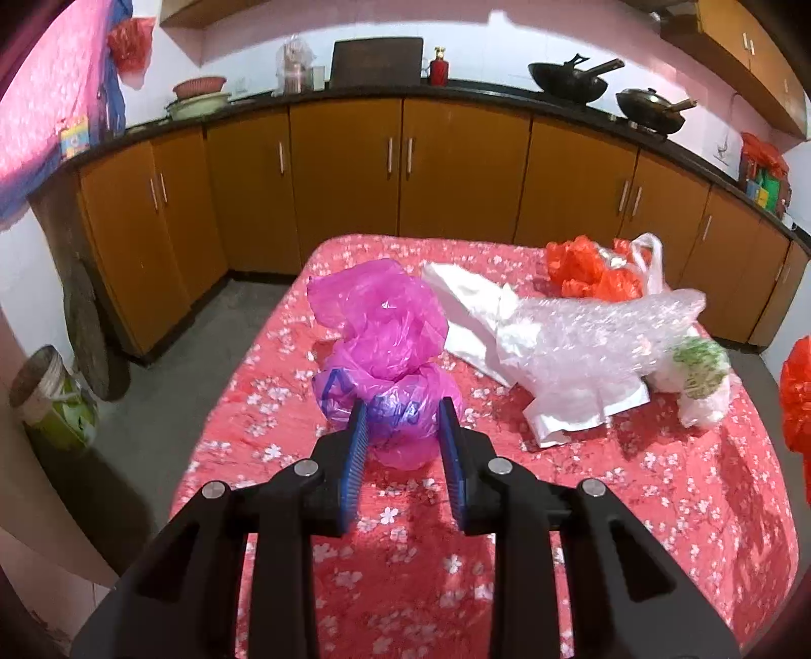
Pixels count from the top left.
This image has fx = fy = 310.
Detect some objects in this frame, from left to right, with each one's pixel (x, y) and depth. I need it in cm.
1. red bottle: [439, 67]; 97.4 cm
2. clear bubble wrap: [558, 344]; 15.0 cm
3. orange plastic bag: [577, 266]; 27.6 cm

